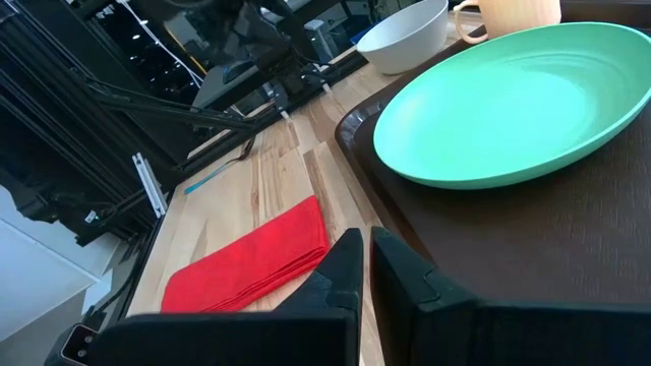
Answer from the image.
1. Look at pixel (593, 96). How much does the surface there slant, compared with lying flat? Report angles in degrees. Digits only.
23
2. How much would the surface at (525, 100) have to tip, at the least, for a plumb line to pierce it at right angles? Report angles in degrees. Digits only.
3
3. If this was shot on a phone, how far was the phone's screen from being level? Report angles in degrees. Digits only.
59
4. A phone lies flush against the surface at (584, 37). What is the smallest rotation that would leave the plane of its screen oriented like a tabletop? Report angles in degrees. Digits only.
45
